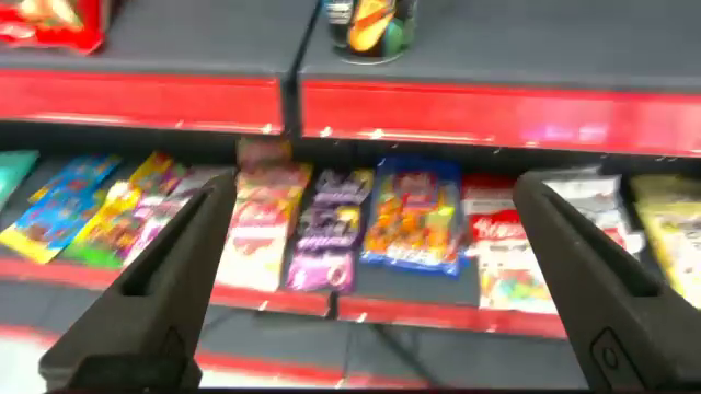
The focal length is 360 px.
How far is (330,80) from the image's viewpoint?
0.276 metres

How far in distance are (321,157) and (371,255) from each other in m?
0.265

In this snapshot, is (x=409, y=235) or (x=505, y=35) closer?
(x=505, y=35)

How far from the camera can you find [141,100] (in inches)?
12.57

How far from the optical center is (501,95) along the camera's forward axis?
267 millimetres

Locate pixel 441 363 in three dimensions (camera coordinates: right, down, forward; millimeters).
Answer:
(172, 299, 653)

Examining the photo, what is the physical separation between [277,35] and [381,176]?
0.406m

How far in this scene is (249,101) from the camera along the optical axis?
0.300m

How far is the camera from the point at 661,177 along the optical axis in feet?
2.245

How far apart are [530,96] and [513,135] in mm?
34

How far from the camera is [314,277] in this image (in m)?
0.585

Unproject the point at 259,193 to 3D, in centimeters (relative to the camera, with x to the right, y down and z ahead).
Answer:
(-17.2, -1.8, 68.0)

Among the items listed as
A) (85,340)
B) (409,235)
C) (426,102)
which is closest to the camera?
(85,340)

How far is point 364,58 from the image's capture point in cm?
27.7

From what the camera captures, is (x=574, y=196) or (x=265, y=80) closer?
(x=265, y=80)

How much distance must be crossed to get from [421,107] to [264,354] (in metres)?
0.562

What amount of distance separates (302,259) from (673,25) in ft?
1.736

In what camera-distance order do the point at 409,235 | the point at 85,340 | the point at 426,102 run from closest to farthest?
the point at 85,340 < the point at 426,102 < the point at 409,235

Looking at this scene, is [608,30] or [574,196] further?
[574,196]

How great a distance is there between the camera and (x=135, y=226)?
2.222 feet

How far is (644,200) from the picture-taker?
2.145 feet

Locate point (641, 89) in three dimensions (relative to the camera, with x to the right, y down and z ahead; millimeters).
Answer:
(213, -83, 255)

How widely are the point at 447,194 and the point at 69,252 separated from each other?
0.728 m
